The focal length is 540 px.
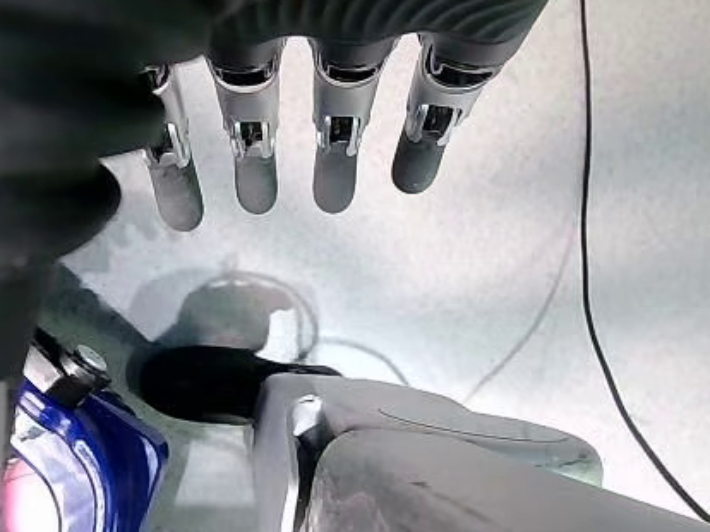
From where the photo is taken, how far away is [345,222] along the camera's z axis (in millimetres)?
567

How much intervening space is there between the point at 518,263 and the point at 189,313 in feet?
1.121

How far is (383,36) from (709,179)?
0.648m

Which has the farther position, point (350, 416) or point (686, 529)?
point (350, 416)

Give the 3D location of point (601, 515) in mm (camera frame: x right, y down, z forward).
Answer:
(44, 46, 100)

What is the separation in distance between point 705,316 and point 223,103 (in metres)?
0.627

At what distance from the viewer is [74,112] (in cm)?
4.7

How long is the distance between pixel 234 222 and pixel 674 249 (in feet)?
1.506

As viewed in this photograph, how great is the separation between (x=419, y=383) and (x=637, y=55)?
401 millimetres

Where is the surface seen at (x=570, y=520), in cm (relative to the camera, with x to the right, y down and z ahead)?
(3.9, 4.6, 9.9)

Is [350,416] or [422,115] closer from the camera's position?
[422,115]

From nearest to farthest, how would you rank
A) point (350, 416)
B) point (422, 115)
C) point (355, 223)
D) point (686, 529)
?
1. point (686, 529)
2. point (422, 115)
3. point (350, 416)
4. point (355, 223)

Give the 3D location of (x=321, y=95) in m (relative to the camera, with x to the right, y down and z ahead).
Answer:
(-0.010, -0.048, 0.163)

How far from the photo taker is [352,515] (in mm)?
131

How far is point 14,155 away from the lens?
0.043 meters

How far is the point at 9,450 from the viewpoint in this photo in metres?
0.061

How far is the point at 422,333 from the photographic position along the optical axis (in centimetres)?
56.8

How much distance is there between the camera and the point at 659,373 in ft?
1.987

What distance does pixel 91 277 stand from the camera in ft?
1.665

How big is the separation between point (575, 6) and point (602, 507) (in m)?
0.615

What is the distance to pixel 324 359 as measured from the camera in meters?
0.550

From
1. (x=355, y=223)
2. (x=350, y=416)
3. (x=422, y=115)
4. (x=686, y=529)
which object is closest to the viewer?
(x=686, y=529)
